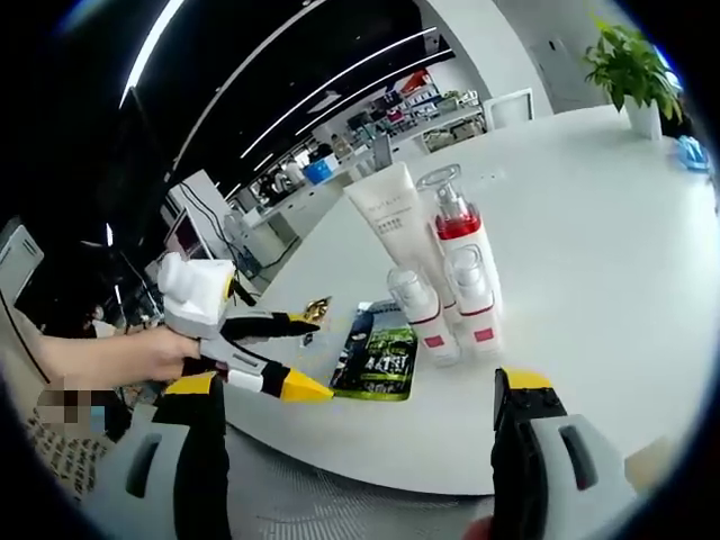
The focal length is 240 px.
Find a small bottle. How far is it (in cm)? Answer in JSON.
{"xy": [413, 295], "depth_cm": 17.0}
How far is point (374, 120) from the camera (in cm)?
435.1
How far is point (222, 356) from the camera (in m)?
0.179
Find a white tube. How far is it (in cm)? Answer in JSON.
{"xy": [386, 197], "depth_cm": 19.0}
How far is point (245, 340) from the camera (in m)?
0.252
